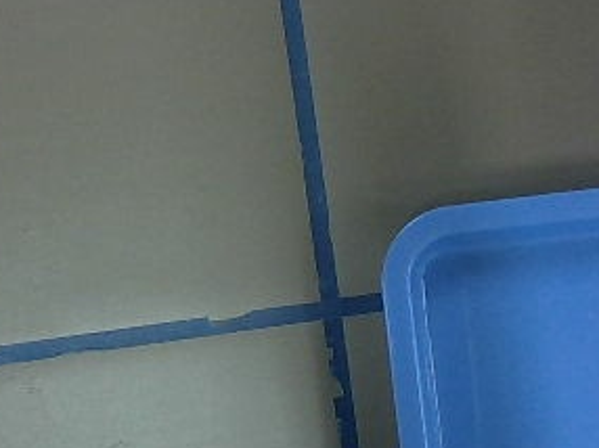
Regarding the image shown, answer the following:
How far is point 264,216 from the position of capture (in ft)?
1.65

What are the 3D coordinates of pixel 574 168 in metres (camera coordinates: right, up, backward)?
(0.142, 0.028, -0.508)

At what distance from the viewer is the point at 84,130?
0.50 metres

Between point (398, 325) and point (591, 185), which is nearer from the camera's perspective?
point (398, 325)

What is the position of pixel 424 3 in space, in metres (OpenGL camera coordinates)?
(0.064, 0.113, -0.506)

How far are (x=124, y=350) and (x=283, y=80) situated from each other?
0.531 ft

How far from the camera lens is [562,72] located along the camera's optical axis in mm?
508

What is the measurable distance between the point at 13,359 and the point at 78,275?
0.06 m

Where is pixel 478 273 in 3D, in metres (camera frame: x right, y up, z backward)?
(0.092, -0.026, -0.504)

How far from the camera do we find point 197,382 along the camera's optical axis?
50.1 cm

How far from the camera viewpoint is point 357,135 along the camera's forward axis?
504mm

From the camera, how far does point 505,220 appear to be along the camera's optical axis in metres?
0.47

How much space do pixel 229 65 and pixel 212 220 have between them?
0.08m

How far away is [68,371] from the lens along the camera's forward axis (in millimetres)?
498

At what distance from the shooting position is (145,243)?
0.50 meters

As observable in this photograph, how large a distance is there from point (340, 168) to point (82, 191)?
13.3 centimetres

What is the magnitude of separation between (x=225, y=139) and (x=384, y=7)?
0.346 feet

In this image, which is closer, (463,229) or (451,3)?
(463,229)

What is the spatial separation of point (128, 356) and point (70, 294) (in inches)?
1.75

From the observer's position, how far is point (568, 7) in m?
0.51
